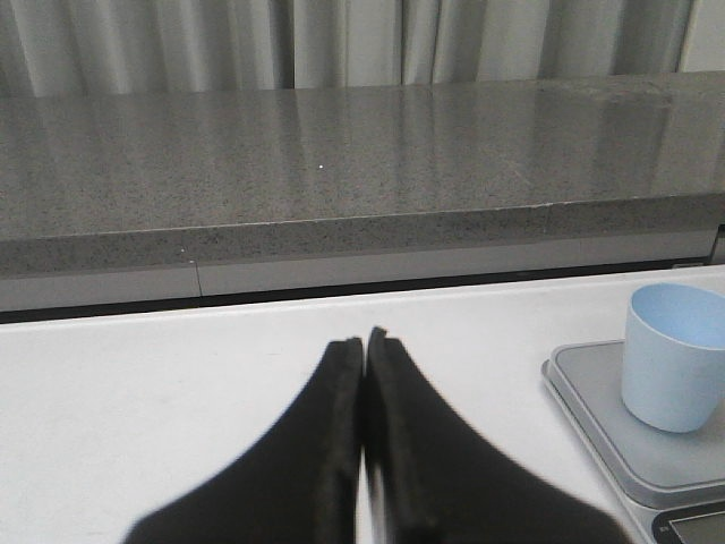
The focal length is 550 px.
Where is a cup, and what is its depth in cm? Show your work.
Pixel: (673, 367)
Endpoints: (673, 283), (673, 431)
Span in pixels = 431 - 283 = 148 px
Actual span ≈ 10.0 cm
Depth = focal length × actual span / span in pixels = 550 × 10.0 / 148 = 37.2 cm
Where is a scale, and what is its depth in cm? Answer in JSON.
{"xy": [665, 476], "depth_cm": 35.5}
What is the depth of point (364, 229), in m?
0.575
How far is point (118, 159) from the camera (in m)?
0.734
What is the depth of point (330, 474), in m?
0.071
